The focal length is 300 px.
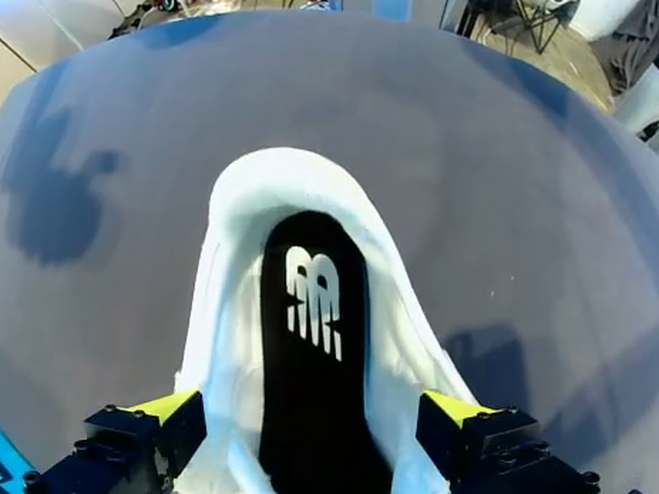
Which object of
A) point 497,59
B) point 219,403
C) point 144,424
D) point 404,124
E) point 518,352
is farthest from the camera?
point 497,59

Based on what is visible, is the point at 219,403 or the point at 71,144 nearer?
the point at 219,403

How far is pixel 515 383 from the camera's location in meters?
0.180

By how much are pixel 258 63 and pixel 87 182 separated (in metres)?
0.215

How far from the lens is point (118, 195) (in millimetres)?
229

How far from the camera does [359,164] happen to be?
0.738 ft

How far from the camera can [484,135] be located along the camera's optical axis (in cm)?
23.1

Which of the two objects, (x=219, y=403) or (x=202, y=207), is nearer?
(x=219, y=403)

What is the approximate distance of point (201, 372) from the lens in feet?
0.334

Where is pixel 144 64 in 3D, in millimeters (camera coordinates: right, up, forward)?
(-225, 240, 276)

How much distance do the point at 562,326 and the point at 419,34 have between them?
1.066 feet

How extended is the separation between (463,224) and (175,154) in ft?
0.806

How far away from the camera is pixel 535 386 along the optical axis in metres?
0.178

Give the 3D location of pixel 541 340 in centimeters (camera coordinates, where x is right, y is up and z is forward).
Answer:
(17.0, -6.8, 18.7)

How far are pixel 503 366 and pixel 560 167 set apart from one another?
19.8 cm

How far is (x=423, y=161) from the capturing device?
0.225m

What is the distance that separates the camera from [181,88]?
256 mm

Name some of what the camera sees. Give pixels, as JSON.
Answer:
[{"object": "black insole", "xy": [315, 346]}]
